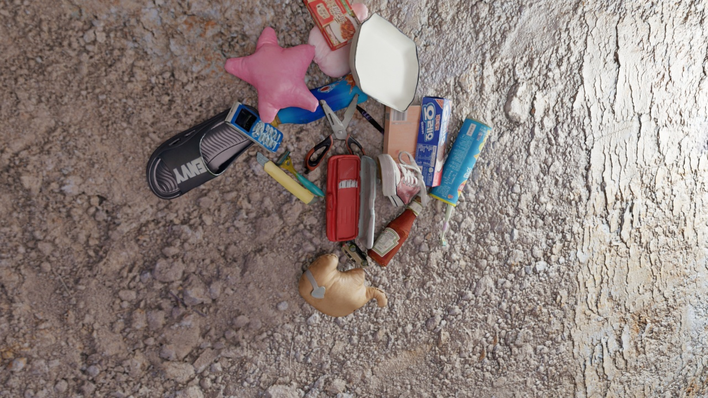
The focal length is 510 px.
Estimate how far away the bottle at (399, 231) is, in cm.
123.2
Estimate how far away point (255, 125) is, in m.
1.014
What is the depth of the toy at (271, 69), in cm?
101.6
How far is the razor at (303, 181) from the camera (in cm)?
112.2
